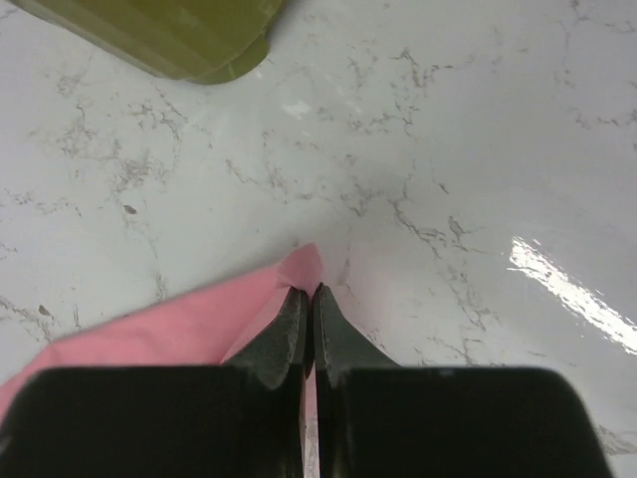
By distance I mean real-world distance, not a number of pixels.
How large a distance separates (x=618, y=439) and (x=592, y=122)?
14.8cm

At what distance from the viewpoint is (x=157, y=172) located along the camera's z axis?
277 millimetres

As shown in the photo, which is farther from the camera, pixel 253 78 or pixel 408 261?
pixel 253 78

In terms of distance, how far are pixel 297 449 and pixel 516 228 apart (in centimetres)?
16.9

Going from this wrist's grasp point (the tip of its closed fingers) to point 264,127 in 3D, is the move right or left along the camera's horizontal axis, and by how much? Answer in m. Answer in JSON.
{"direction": "left", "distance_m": 0.031}

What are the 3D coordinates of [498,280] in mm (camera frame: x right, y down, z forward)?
(92, 20, 197)

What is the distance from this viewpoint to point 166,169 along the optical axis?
27.4cm

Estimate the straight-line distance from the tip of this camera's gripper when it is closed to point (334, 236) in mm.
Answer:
83

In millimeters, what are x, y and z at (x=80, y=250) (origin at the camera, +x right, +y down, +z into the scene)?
(-188, 8, 307)

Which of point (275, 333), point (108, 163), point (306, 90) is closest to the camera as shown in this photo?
point (275, 333)

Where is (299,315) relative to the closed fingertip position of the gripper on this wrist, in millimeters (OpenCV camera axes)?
(-3, 1, -38)

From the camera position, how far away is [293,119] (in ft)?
0.778

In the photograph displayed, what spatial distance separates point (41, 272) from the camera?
325 mm

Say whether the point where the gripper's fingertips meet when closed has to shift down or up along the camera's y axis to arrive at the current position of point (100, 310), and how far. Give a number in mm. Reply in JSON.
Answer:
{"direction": "down", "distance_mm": 34}

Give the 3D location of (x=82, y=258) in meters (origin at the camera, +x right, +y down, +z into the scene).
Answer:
(-0.186, 0.015, 0.306)

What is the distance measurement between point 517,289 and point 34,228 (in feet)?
1.206

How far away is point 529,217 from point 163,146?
23.5cm

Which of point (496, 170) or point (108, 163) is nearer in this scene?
point (496, 170)

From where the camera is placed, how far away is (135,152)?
28.4cm

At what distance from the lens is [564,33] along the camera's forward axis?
7.26 inches

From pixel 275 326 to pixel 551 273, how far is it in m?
0.152

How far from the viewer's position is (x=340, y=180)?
0.227 meters

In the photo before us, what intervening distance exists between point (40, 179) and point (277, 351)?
0.336 metres

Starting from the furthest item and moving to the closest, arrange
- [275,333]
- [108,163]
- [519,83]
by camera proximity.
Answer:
[108,163] → [519,83] → [275,333]

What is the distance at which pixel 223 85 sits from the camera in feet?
0.838

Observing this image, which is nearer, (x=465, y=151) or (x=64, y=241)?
(x=465, y=151)

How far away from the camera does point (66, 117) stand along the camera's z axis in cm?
31.1
